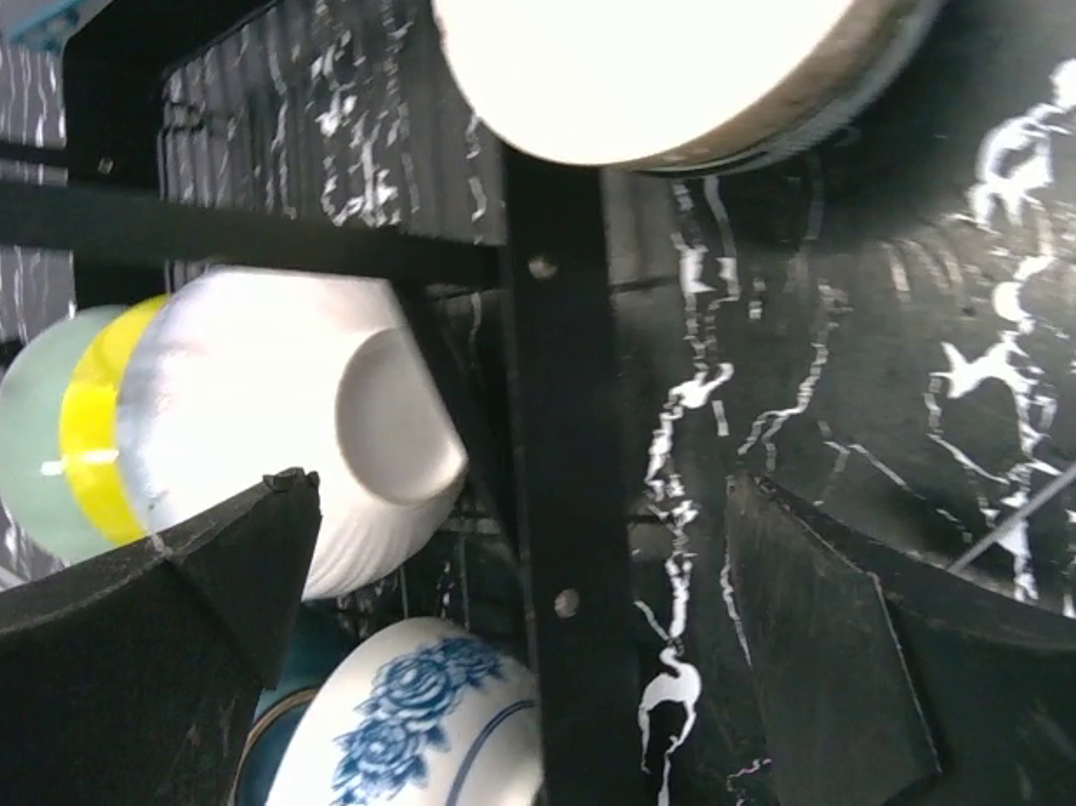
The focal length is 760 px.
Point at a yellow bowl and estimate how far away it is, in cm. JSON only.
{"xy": [86, 422], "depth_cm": 26.1}
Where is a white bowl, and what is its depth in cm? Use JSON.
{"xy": [275, 375], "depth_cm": 20.7}
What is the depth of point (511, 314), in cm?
20.1
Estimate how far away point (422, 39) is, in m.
0.316
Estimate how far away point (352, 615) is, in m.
0.359
